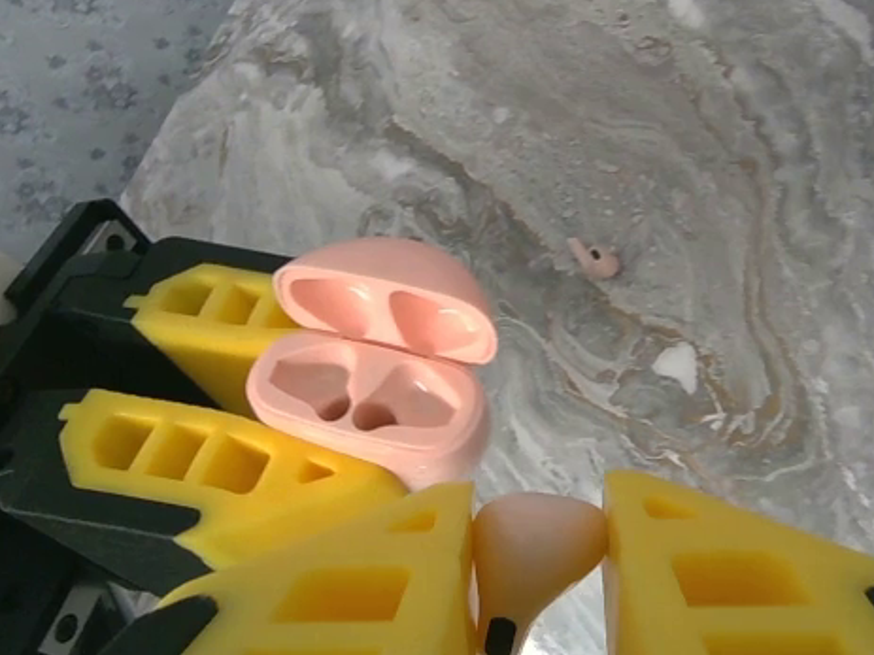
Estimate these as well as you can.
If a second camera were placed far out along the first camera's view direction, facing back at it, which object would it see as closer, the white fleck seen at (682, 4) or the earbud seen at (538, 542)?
The white fleck.
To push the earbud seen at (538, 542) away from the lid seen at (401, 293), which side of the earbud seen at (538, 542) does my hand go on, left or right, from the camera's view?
Left.
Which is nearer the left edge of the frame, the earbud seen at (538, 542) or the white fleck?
The earbud.
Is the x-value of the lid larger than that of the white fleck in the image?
No.
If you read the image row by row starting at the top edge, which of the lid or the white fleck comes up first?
The white fleck.
